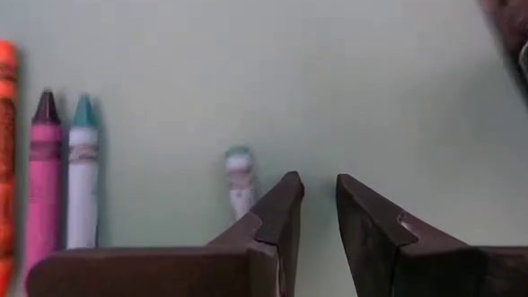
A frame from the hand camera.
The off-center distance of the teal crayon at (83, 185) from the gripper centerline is 8.5 centimeters to the left.
